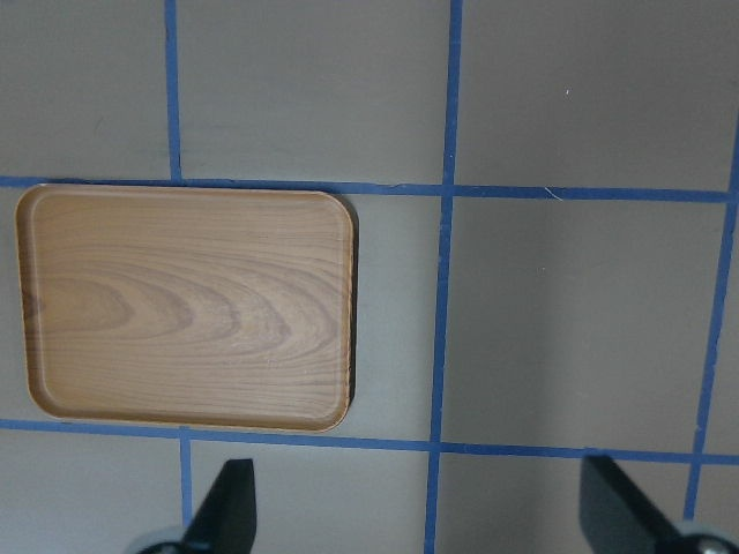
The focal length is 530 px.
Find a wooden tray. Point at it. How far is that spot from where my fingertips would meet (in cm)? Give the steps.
Where the fingertips would meet: at (414, 470), depth: about 16.0 cm
Wooden tray: at (193, 306), depth: about 49.4 cm
Ahead = object depth - fingertip depth = 49.4 - 16.0 = 33.4 cm
Right of the fingertips: about -17.9 cm
Down from the fingertips: about -3.0 cm
Straight-line distance = sqrt(ahead^2 + right^2 + down^2) = sqrt(33.4^2 + (-17.9)^2 + (-3.0)^2) = 38.0 cm
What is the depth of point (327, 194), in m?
0.469
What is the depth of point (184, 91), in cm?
46.4
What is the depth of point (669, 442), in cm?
49.1
